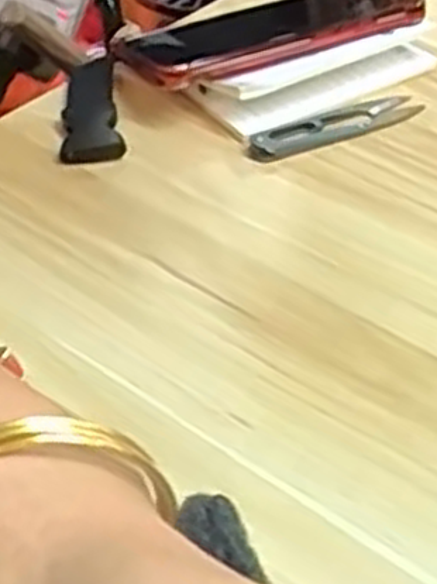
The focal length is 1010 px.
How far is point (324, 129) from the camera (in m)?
0.53
